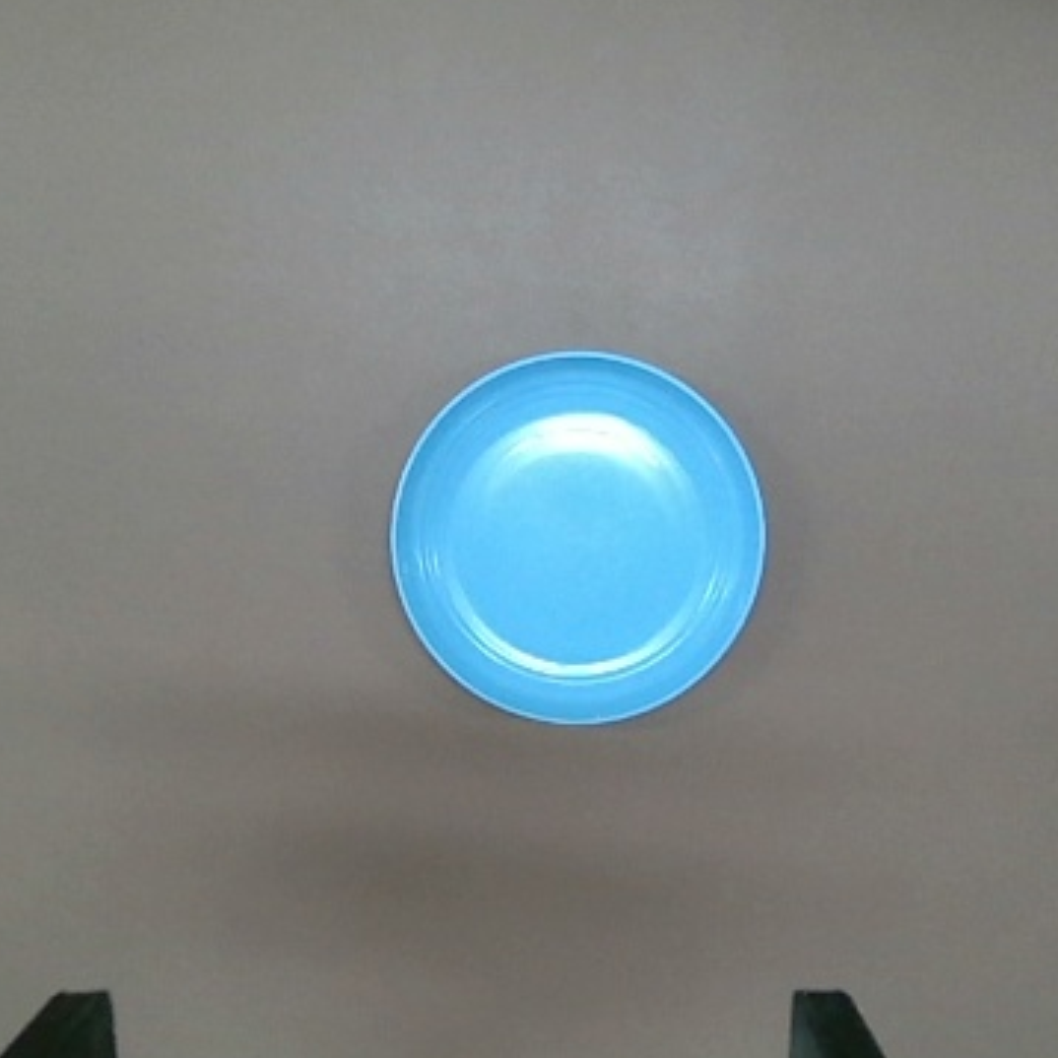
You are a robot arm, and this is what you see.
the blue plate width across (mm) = 197
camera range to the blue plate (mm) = 621
